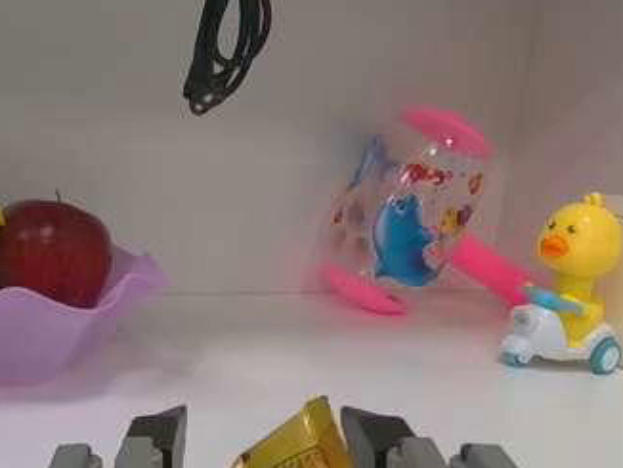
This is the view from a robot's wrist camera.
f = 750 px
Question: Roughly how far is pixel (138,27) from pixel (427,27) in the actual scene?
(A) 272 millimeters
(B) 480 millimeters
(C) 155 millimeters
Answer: A

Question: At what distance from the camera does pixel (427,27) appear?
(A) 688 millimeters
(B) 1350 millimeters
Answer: A

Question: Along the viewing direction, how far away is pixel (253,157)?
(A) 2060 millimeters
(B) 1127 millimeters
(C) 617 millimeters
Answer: C

